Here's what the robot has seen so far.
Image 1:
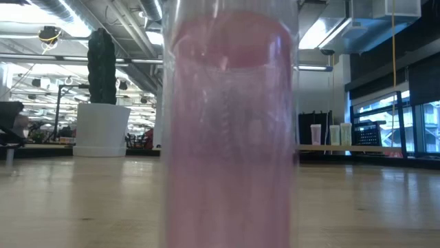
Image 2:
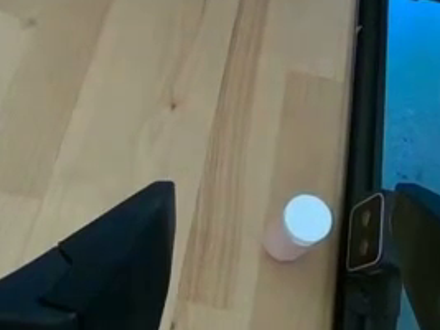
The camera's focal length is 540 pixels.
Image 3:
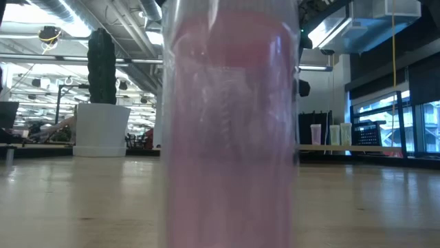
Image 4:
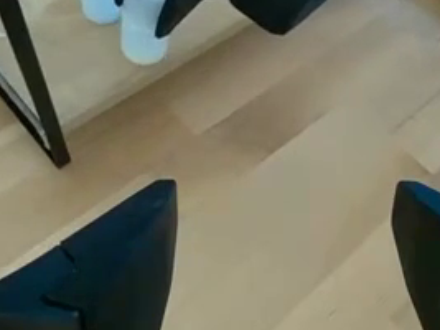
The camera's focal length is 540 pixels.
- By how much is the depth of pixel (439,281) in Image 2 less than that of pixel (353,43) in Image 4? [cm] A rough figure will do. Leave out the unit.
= 39
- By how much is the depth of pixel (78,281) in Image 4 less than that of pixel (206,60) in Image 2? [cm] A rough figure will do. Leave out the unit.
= 32
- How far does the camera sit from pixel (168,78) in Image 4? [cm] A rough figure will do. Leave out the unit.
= 44
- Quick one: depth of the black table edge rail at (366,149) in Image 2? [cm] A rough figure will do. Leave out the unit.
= 38
